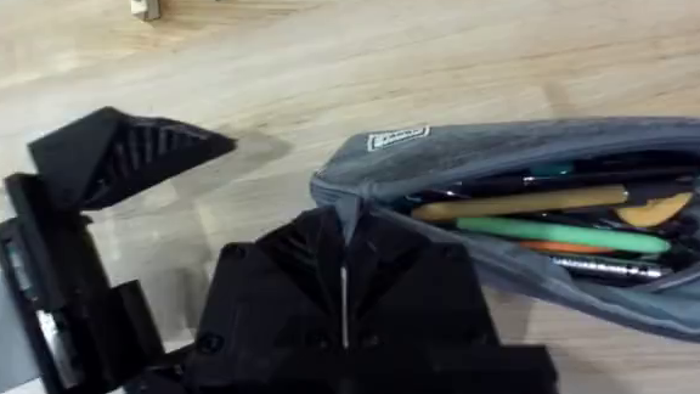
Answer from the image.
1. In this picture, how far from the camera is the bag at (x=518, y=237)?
25.7 centimetres
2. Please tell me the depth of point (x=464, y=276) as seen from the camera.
13.4 centimetres
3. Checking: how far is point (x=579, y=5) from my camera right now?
28.7 centimetres
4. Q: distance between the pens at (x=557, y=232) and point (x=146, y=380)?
23.3 centimetres
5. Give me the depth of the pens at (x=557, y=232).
25.2 centimetres
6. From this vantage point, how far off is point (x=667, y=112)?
27.2 centimetres
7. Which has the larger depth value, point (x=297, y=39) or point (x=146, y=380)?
point (x=297, y=39)
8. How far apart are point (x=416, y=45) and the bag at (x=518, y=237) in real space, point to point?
15.0 centimetres
